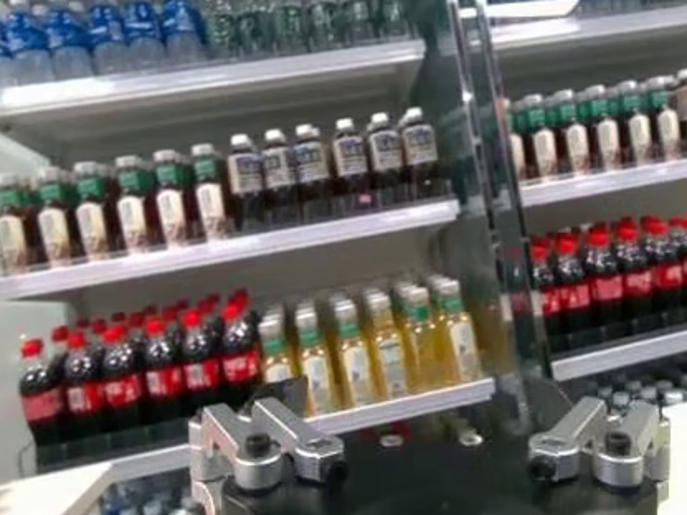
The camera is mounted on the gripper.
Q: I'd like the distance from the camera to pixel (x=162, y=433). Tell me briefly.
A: About 1.048 m.
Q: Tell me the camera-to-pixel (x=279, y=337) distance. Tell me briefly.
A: Close to 1.064 m.
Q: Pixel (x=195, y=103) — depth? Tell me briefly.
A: Somewhere near 1.214 m.
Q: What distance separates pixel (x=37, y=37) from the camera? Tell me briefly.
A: That's 1.086 m.
